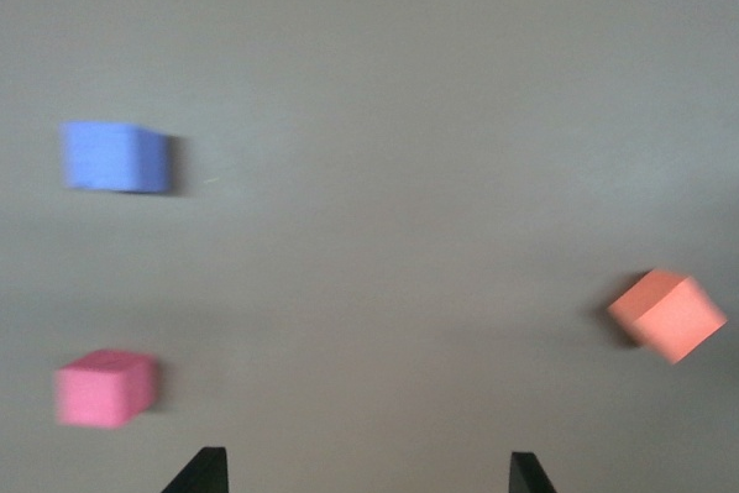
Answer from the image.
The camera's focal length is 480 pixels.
Sweeping the gripper from the image's left edge toward its right edge, which object does it meet first, the orange block at (667,314) or the pink block at (105,389)?
=> the pink block
If the picture were mirrored top-to-bottom, would the orange block at (667,314) then sit nearer the top edge than the pink block at (105,389)?
=> no
Pulling the pink block at (105,389) to centre it in the picture: is the leading edge its right or left side?
=> right
Reading the photo as a north-up map, which of the orange block at (667,314) or the pink block at (105,389) would you reach first when walking in from its southern edge?
=> the pink block
